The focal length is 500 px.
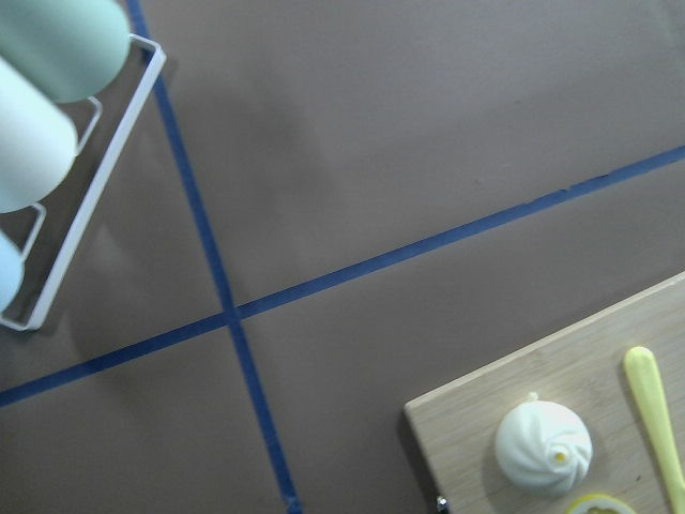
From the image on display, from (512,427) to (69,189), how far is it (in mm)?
354

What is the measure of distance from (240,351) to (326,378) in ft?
0.212

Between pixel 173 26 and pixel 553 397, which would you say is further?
pixel 173 26

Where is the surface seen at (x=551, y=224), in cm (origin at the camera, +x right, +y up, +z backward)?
(15.7, 2.7, -37.5)

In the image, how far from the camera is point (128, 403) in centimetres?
34.8

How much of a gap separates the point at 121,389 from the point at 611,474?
0.340m

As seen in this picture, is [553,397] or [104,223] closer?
[553,397]

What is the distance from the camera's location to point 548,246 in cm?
37.2

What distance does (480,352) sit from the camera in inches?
14.10

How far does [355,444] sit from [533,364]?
0.442 ft

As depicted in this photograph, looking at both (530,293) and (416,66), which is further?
(416,66)

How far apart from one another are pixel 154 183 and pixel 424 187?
0.203 metres

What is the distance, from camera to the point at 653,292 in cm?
35.3

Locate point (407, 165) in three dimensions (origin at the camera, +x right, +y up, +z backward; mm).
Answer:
(49, 72, -380)

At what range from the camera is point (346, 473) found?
343 millimetres

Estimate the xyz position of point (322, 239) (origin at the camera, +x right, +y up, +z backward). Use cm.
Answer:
(-1.5, 1.5, -37.0)

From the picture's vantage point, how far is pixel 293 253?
0.368 m

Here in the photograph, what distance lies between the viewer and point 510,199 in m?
0.377

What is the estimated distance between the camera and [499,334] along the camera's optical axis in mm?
361

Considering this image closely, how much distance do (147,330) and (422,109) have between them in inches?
10.38

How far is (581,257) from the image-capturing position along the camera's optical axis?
371mm
